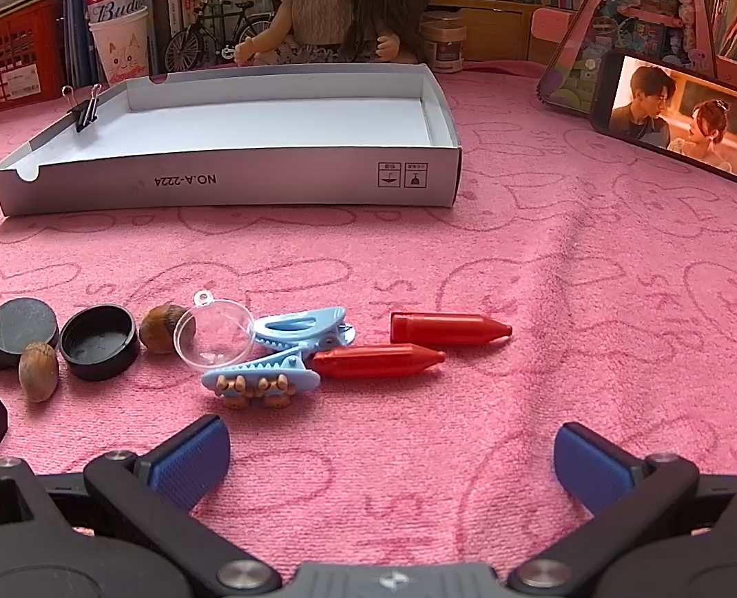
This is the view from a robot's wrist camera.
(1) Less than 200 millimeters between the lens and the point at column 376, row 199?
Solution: no
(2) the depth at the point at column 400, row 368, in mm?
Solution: 179
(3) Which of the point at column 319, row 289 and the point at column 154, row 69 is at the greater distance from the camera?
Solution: point at column 154, row 69
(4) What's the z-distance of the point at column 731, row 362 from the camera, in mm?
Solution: 181
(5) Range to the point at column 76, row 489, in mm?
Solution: 78
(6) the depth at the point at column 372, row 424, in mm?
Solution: 167
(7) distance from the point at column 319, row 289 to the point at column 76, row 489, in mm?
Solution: 156
